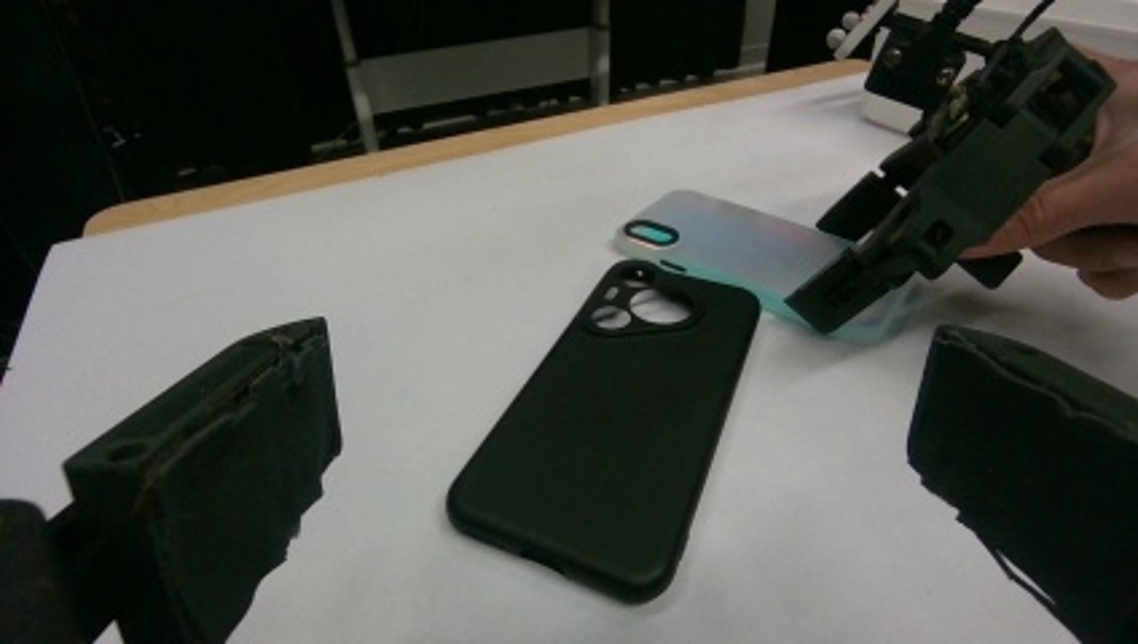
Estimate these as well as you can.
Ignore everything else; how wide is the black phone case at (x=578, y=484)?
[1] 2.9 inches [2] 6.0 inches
1

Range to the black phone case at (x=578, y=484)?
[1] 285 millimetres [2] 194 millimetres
2

